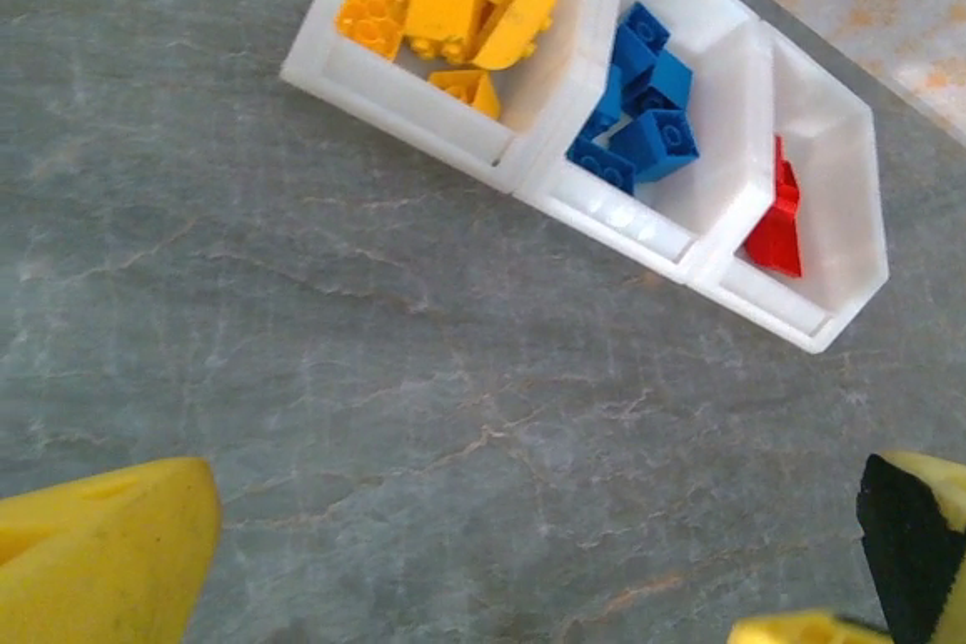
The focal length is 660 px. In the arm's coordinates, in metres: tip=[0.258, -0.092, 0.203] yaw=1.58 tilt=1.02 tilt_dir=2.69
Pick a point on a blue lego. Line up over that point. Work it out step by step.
Blue lego: at (658, 142)
Spot straight below the gripper: (234, 516)
Offset right in the picture ≈ 0.187 m
Offset up in the picture ≈ 0.201 m
Picture right, in the arm's axes = (cos(yaw), sin(yaw)) = (cos(1.58), sin(1.58)) = (-0.009, 1.000)
Picture up, in the arm's axes = (-sin(yaw), cos(yaw)) = (-1.000, -0.009)
Move = offset right × picture right + offset up × picture up = 0.187 × (-0.009, 1.000) + 0.201 × (-1.000, -0.009) = (-0.203, 0.185) m
Goal = tip + move = (0.258, -0.092) + (-0.203, 0.185) = (0.055, 0.093) m
Length of the move = √((-0.203)² + 0.185²) = 0.275 m
Lined up already (within 0.02 m)? 0.275 ≥ 0.02, so no
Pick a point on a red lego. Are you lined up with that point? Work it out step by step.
Red lego: at (773, 247)
Spot straight below the gripper: (234, 516)
Offset right in the picture ≈ 0.312 m
Offset up in the picture ≈ 0.173 m
Picture right, in the arm's axes = (cos(yaw), sin(yaw)) = (cos(1.58), sin(1.58)) = (-0.009, 1.000)
Picture up, in the arm's axes = (-sin(yaw), cos(yaw)) = (-1.000, -0.009)
Move = offset right × picture right + offset up × picture up = 0.312 × (-0.009, 1.000) + 0.173 × (-1.000, -0.009) = (-0.176, 0.310) m
Goal = tip + move = (0.258, -0.092) + (-0.176, 0.310) = (0.082, 0.218) m
Length of the move = √((-0.176)² + 0.310²) = 0.356 m
Lined up (within 0.02 m)? 0.356 ≥ 0.02, so no
